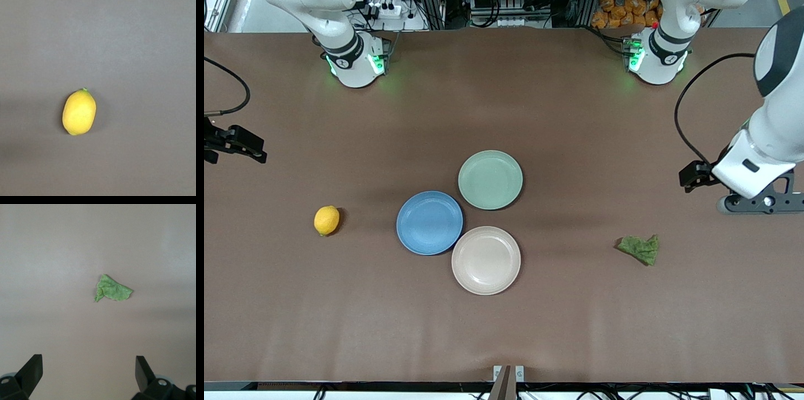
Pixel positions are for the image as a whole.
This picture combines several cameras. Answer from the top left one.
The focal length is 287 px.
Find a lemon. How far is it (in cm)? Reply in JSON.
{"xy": [78, 112], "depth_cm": 51.0}
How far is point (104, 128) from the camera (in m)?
0.595
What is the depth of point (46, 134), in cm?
59.9
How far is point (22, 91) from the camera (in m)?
0.586
